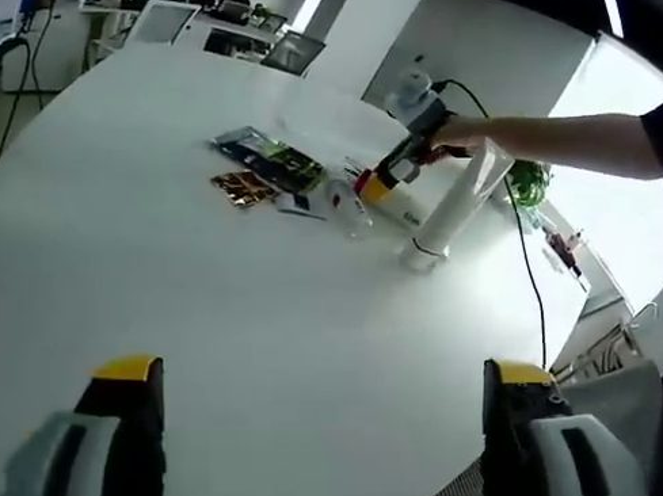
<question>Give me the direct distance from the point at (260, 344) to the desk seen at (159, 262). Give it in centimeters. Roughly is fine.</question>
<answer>I'd say 11 centimetres.</answer>
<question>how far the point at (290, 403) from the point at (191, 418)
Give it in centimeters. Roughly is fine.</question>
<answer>I'd say 7 centimetres.</answer>
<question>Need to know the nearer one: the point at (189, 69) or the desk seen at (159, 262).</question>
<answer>The desk seen at (159, 262), it seems.</answer>
